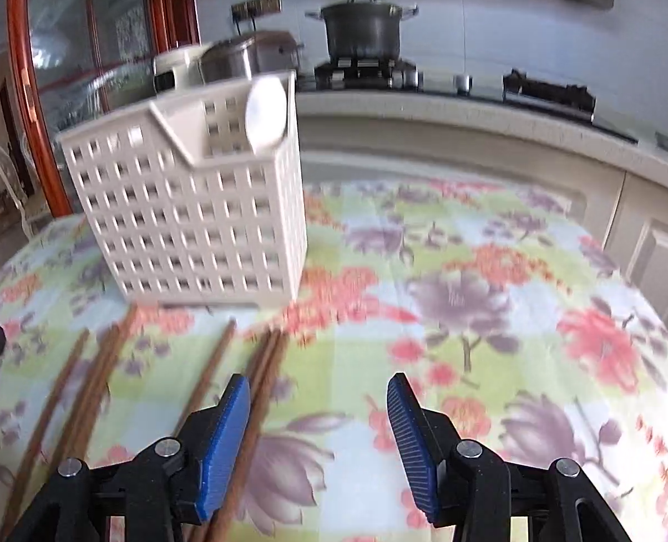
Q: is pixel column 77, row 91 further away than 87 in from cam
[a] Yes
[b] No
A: b
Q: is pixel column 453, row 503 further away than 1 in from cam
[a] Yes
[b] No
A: a
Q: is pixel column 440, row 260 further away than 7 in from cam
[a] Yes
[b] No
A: a
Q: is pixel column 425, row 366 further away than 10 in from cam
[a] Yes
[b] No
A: b
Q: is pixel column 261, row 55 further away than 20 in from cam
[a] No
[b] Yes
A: b
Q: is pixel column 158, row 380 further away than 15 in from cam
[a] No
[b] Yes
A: a
